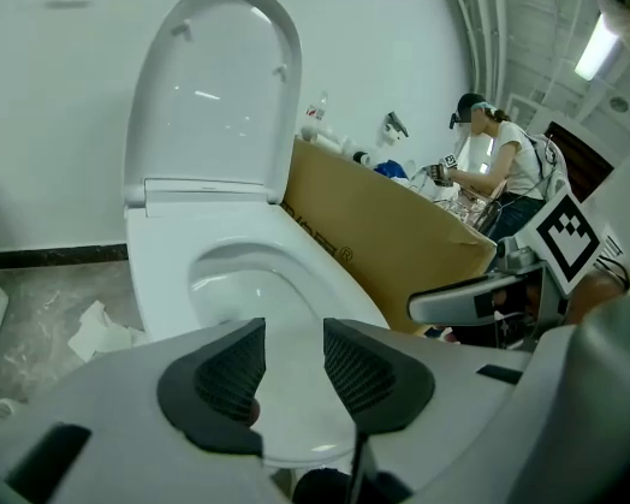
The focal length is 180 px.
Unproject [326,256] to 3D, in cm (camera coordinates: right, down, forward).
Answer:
(2.5, 1.1, 39.6)

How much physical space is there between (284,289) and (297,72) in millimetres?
576

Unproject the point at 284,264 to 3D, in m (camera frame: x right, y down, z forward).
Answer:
(-0.073, 0.029, 0.429)

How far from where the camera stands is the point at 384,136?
1.115 meters

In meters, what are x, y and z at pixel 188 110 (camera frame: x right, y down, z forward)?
(-0.250, -0.281, 0.247)

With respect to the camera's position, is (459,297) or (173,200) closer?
(459,297)

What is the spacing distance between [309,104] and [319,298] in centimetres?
77.7

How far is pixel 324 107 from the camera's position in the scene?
583 mm

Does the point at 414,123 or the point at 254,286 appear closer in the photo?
the point at 254,286

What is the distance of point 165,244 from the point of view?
22.8 cm

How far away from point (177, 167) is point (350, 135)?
94.4 centimetres

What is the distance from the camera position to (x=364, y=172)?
36.8 centimetres

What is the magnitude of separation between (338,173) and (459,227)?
0.277 m

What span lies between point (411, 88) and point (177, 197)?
1636mm

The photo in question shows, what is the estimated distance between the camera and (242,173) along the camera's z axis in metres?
0.417

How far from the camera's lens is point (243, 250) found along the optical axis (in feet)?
1.257

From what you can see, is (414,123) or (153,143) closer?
(153,143)

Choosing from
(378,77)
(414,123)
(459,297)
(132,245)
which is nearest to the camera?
(459,297)

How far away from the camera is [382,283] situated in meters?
0.369

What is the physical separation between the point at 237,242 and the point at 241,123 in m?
0.285

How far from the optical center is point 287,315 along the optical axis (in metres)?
0.457

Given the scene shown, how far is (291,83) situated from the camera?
0.356 metres

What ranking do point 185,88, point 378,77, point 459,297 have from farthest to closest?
point 378,77, point 185,88, point 459,297
